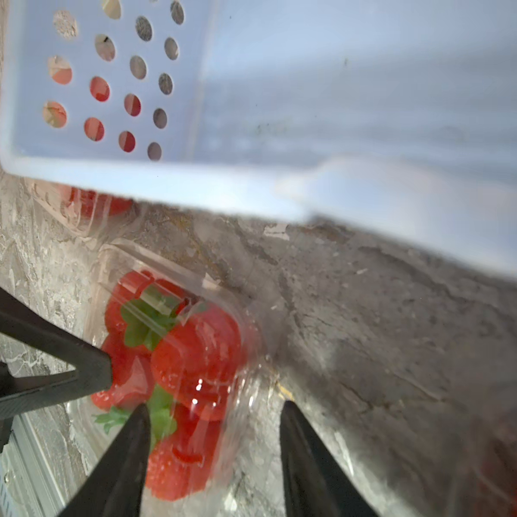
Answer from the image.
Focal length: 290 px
The glossy red strawberry at column 129, row 392: nearer than 3cm to the end effector's fingertips? (yes/no)
no
